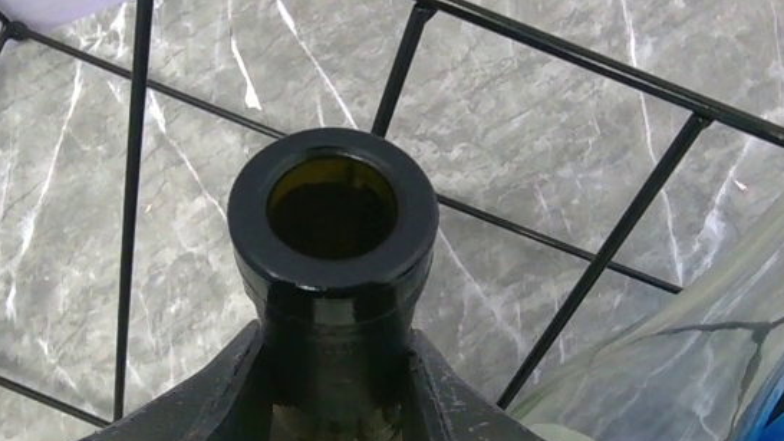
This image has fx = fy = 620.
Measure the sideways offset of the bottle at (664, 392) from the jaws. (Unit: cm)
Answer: right 10.1 centimetres
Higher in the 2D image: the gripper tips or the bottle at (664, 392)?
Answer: the gripper tips
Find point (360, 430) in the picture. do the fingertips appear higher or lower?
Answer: higher
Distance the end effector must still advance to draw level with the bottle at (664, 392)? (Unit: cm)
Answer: approx. 1.4 centimetres
